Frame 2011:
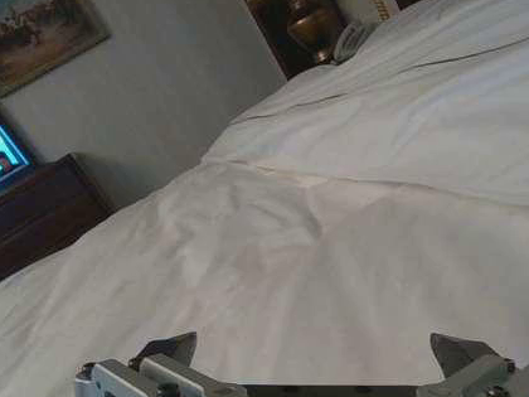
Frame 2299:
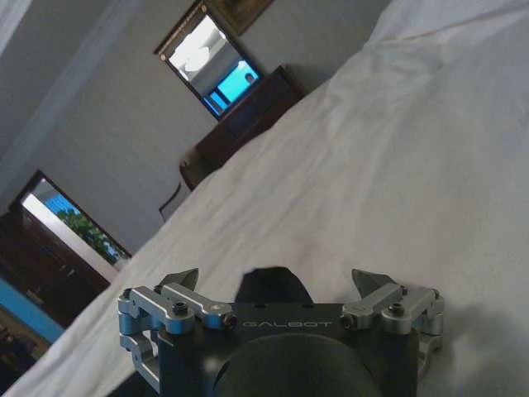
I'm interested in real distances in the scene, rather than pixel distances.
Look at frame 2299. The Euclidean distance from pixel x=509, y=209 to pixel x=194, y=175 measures 3.09 m.
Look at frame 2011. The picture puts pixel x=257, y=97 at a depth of 3.58 m.
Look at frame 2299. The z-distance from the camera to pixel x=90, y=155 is 3.90 m.
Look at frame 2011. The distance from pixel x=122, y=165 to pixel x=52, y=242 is 0.75 m.
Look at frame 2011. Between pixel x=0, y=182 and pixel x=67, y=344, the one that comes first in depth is pixel x=67, y=344.
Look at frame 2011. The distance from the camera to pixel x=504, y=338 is 0.28 m.
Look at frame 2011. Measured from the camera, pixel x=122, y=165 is 3.39 m away.
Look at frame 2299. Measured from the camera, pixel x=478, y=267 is 0.15 m away.
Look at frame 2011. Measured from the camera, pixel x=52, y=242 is 2.86 m away.
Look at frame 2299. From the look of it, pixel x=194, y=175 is 3.14 m from the camera.
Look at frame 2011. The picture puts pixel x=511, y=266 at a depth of 0.33 m.
